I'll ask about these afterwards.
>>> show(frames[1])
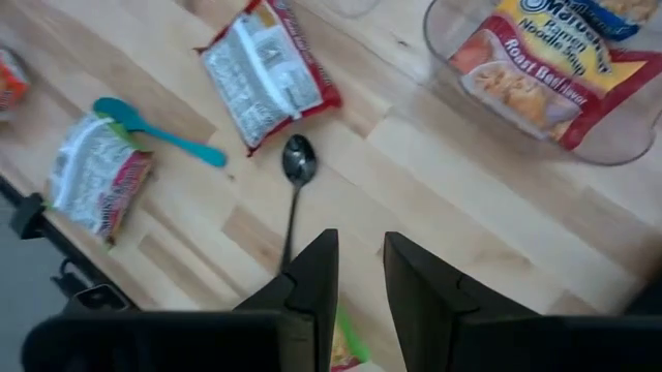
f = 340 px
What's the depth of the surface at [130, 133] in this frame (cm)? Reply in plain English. The camera is separated from the surface at [130, 133] by 40.7 centimetres.
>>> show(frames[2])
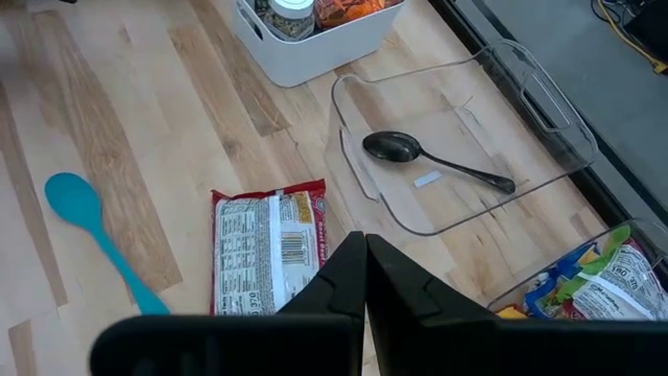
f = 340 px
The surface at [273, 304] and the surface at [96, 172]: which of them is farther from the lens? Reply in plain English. Checking the surface at [273, 304] against the surface at [96, 172], the farther from the camera turns out to be the surface at [96, 172].
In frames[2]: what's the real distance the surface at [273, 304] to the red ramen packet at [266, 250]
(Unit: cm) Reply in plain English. Measured point to point, the surface at [273, 304] and the red ramen packet at [266, 250] are 4.8 centimetres apart.
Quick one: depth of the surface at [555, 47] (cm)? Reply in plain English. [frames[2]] In camera coordinates, the surface at [555, 47] has a depth of 205.9 centimetres.
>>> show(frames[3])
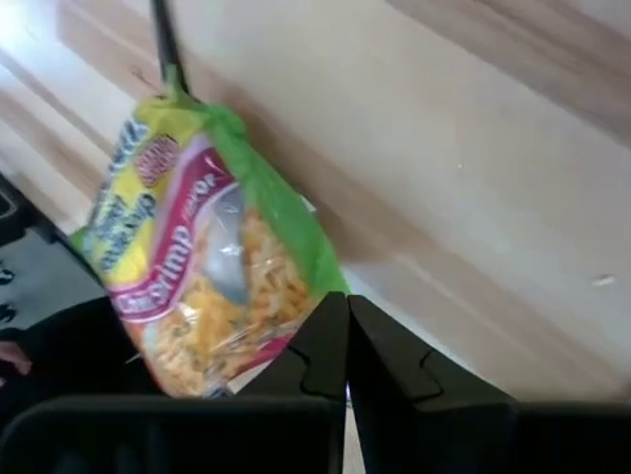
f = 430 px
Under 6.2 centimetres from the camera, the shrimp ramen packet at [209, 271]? no
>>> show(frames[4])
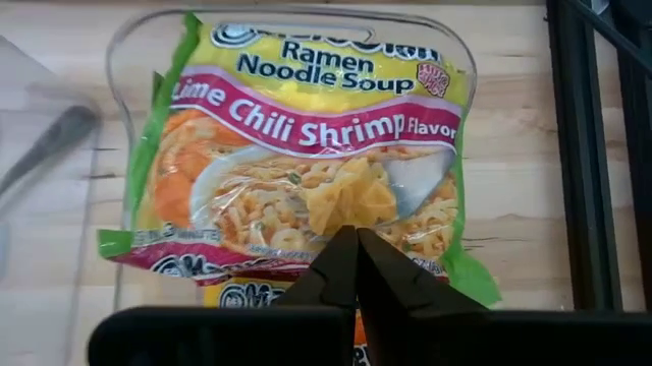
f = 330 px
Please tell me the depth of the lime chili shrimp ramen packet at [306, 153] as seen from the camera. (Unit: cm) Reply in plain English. From where the picture was taken, the lime chili shrimp ramen packet at [306, 153] is about 12.1 centimetres away.
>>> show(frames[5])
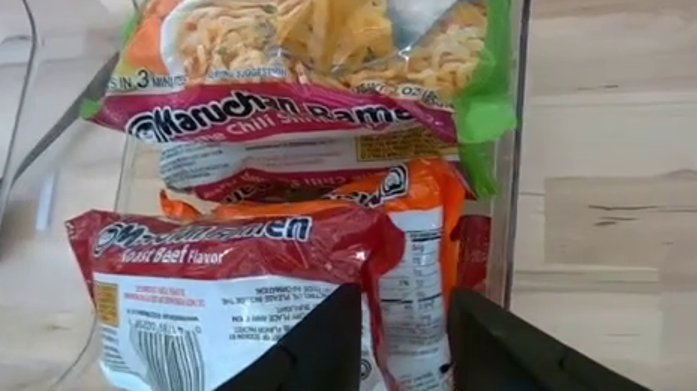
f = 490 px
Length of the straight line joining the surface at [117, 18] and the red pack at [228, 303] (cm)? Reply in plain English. The real-world distance between the surface at [117, 18] and the red pack at [228, 303] is approximately 29.6 centimetres.
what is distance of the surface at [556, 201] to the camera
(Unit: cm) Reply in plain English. The surface at [556, 201] is at a depth of 24.4 centimetres.
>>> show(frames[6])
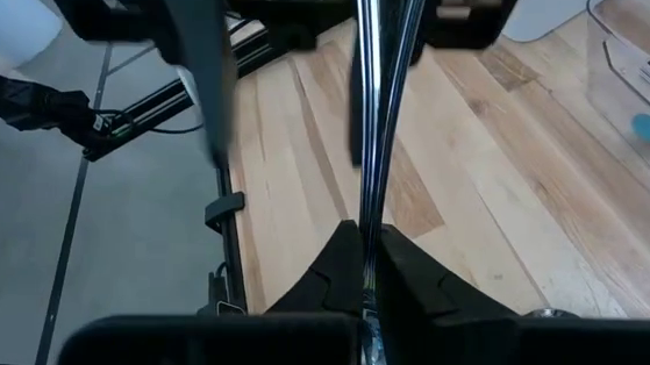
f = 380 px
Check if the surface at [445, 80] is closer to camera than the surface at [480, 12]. no
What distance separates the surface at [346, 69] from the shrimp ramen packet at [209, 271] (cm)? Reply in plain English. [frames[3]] A straight line from the surface at [346, 69] to the shrimp ramen packet at [209, 271] would be 8.2 centimetres long.
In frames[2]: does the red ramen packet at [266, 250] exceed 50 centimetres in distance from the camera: no
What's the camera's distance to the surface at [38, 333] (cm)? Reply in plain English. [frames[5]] The depth at the surface at [38, 333] is 31.8 centimetres.
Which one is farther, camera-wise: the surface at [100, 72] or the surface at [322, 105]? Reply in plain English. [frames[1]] Of the pair the surface at [100, 72] and the surface at [322, 105], the one farther out is the surface at [100, 72].
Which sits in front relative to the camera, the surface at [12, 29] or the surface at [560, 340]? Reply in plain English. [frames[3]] For the surface at [12, 29] versus the surface at [560, 340], closer to the camera is the surface at [560, 340].
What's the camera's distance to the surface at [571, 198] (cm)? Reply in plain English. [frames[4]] The camera sees the surface at [571, 198] at a depth of 25.1 centimetres.
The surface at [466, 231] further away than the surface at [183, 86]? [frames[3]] no
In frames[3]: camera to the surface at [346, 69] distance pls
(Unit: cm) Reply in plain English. The range from the camera to the surface at [346, 69] is 13.9 centimetres.
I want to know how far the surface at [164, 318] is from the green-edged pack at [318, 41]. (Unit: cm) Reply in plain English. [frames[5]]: The surface at [164, 318] and the green-edged pack at [318, 41] are 9.3 centimetres apart.
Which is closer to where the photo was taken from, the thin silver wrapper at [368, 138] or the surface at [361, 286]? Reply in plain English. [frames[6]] Out of the thin silver wrapper at [368, 138] and the surface at [361, 286], closest to the camera is the surface at [361, 286].
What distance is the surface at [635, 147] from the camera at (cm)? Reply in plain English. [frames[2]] The range from the camera to the surface at [635, 147] is 183.2 centimetres.
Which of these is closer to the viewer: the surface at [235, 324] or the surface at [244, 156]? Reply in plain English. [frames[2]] Checking the surface at [235, 324] against the surface at [244, 156], the one with less depth is the surface at [235, 324].
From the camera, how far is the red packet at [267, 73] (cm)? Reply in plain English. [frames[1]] The distance between the camera and the red packet at [267, 73] comes out to 33.0 centimetres.
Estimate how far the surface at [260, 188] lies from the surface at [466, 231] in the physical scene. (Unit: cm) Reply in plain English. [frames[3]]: The segment joining the surface at [466, 231] and the surface at [260, 188] has a length of 7.0 centimetres.
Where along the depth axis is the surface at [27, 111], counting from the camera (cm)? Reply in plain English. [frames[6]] The distance from the camera to the surface at [27, 111] is 58.8 centimetres.
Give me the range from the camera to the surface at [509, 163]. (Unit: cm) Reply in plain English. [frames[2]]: From the lens, the surface at [509, 163] is about 45.8 centimetres away.
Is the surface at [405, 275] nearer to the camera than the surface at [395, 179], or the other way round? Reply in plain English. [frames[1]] From the camera's viewpoint, the closer of the surface at [395, 179] and the surface at [405, 275] is the surface at [405, 275].
